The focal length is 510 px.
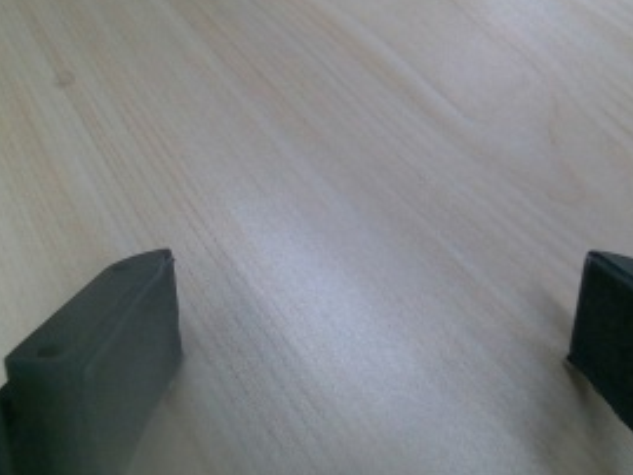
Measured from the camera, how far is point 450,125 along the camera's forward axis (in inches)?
5.20

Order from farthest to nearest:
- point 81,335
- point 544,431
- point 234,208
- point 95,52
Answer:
point 95,52 > point 234,208 > point 544,431 > point 81,335

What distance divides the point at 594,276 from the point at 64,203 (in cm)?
11.4

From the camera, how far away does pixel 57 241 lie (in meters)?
0.118

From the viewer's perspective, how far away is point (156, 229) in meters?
0.119

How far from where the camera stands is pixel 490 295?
109mm

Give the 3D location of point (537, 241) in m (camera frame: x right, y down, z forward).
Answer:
(0.050, 0.001, 0.115)

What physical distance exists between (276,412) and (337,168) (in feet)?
0.196

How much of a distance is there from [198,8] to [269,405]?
122 millimetres

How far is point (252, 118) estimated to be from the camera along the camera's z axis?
0.135 meters

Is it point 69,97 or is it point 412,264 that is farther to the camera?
point 69,97

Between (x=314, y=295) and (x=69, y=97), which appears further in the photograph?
(x=69, y=97)

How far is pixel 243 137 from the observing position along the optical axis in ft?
0.434

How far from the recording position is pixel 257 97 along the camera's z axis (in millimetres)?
139

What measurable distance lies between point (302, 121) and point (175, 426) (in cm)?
8.0

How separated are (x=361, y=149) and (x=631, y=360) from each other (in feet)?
0.254

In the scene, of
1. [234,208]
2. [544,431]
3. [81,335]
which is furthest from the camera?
[234,208]

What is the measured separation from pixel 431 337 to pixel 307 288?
28mm

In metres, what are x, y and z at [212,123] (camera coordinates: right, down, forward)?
(-0.027, -0.030, 0.135)

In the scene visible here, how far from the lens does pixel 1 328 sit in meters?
0.108

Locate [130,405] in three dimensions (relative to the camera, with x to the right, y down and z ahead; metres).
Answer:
(-0.026, 0.024, 0.072)

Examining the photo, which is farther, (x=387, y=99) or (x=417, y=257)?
(x=387, y=99)

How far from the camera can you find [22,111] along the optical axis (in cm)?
13.9
